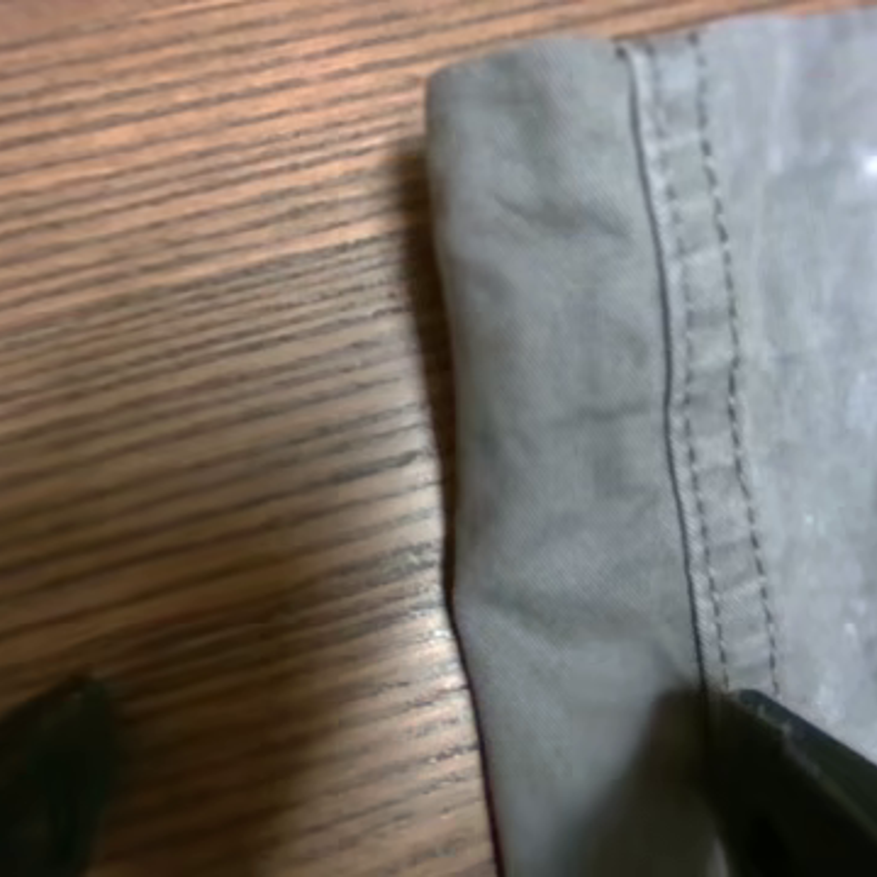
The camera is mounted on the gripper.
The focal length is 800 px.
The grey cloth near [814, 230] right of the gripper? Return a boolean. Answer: true
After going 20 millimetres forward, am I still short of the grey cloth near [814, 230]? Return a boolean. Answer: true
